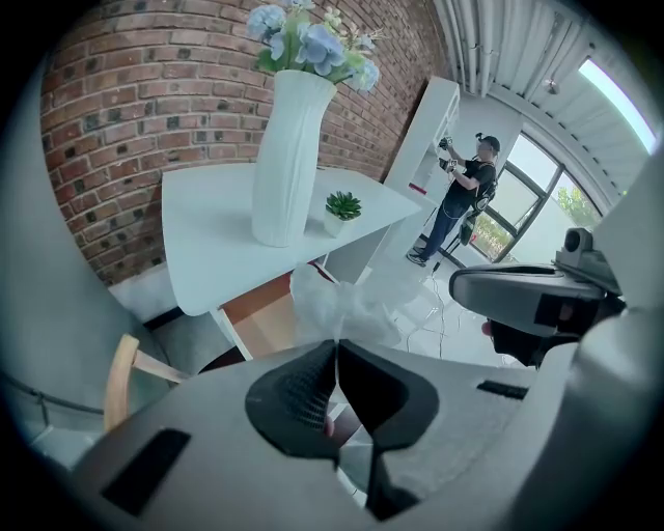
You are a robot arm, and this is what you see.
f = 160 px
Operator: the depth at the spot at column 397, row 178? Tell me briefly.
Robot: The spot at column 397, row 178 lies at roughly 57.2 inches from the camera.
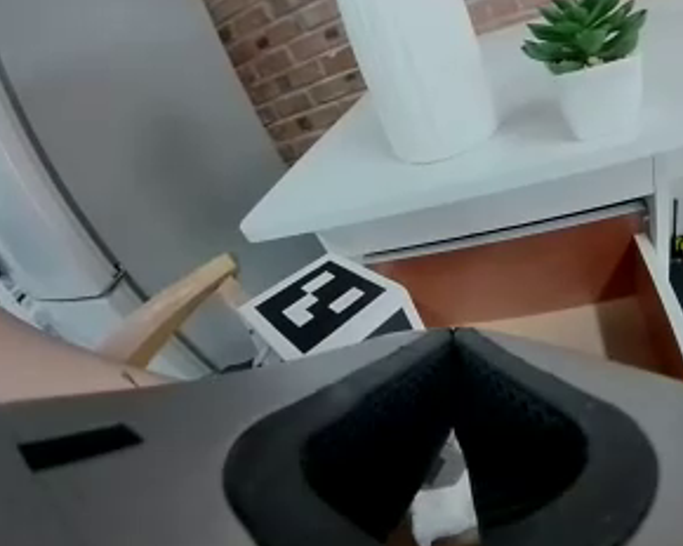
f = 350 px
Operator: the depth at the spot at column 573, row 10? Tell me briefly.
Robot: The spot at column 573, row 10 lies at roughly 4.8 inches from the camera.
